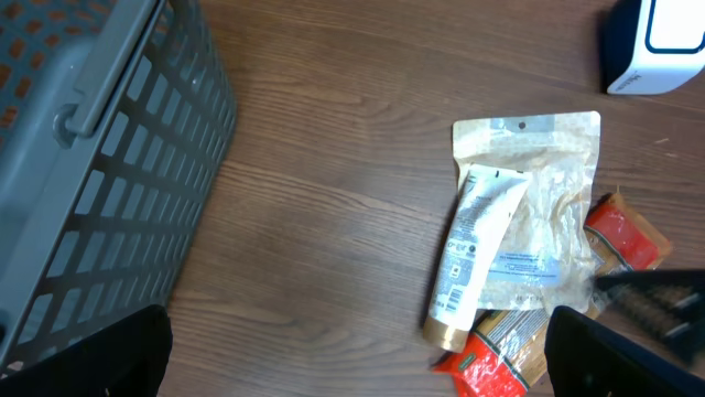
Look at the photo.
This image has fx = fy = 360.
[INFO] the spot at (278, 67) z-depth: 46.3cm.
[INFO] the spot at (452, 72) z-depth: 47.0cm.
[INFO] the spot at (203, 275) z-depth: 42.5cm.
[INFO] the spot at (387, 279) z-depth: 43.0cm.
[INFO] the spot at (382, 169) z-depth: 44.9cm.
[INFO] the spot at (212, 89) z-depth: 32.0cm.
